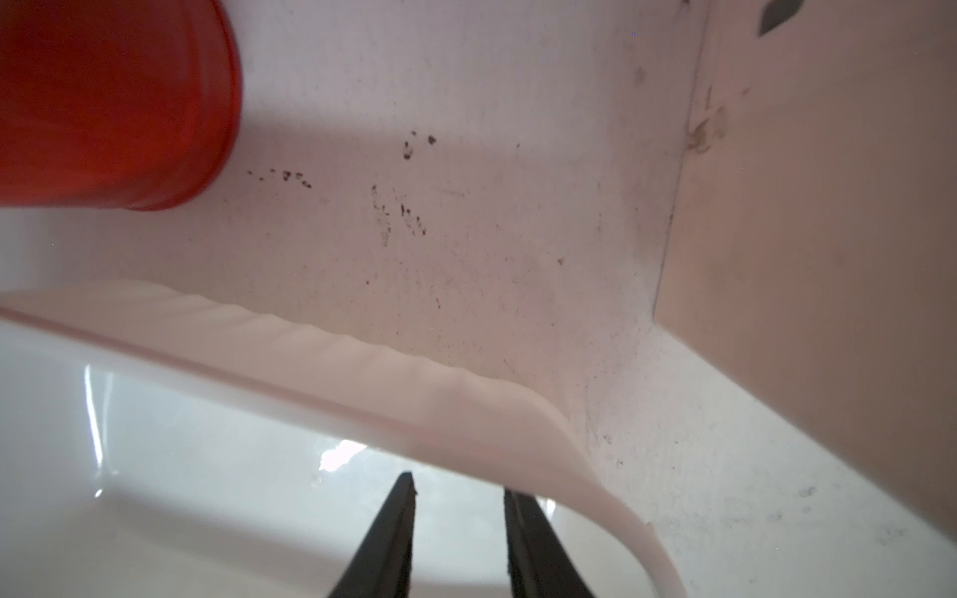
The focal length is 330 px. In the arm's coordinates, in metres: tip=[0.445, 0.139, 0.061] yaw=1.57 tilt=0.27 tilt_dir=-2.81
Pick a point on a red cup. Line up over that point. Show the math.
Red cup: at (121, 85)
Going straight down, the gripper lands at: (474, 399)
Error right in the image: about -0.096 m
Error up in the image: about 0.103 m
Image right, in the arm's axes = (cos(yaw), sin(yaw)) = (cos(1.57), sin(1.57)) = (0.001, 1.000)
Image up, in the arm's axes = (-sin(yaw), cos(yaw)) = (-1.000, 0.001)
Move = error right * image right + error up * image up = -0.096 * (0.001, 1.000) + 0.103 * (-1.000, 0.001) = (-0.103, -0.096) m
New position = tip + move = (0.445, 0.139) + (-0.103, -0.096) = (0.342, 0.043) m
Length of the move = sqrt((-0.103)^2 + (-0.096)^2) = 0.141 m
Lined up before the move (within 0.02 m)? 0.141 >= 0.02, so no
